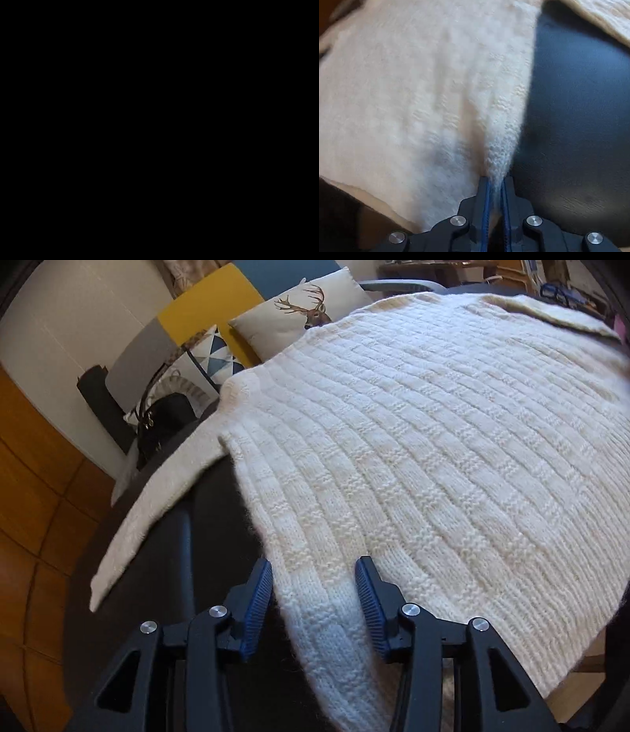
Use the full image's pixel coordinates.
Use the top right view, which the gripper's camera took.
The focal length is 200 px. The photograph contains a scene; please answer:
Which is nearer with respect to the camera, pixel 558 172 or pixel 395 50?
pixel 558 172

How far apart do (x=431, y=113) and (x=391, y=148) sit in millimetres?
49

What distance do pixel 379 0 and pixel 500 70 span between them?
37.6 cm

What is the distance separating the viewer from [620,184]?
11.5cm

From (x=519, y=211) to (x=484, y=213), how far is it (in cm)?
1.6

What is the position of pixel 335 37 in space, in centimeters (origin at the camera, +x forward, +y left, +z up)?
(32.4, 30.8, 19.2)

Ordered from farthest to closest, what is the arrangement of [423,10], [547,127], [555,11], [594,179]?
[423,10] > [555,11] > [547,127] > [594,179]

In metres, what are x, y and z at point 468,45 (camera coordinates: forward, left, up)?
(0.200, 0.008, 0.086)

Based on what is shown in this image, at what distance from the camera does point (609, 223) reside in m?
0.11

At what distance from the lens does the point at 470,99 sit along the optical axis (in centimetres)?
16.8

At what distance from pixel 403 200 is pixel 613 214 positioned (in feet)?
0.53

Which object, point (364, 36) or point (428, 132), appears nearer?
point (428, 132)

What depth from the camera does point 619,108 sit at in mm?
140

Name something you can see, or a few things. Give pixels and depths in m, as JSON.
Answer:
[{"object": "black table", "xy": [612, 135], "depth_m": 0.133}]

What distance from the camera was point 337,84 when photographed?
24.4cm

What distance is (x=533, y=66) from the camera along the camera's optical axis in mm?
181

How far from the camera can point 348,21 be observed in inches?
13.68

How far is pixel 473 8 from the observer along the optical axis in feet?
0.75
